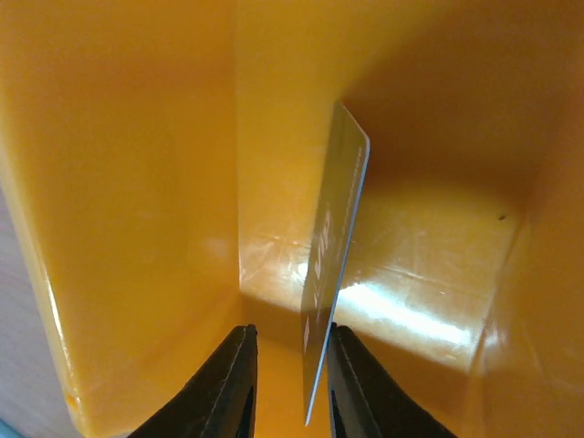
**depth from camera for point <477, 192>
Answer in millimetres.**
106 mm

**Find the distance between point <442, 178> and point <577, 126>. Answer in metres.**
0.034 m

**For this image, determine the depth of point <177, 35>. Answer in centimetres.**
9.5 cm

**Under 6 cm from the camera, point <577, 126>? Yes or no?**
no

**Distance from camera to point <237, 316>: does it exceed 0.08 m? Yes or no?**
yes

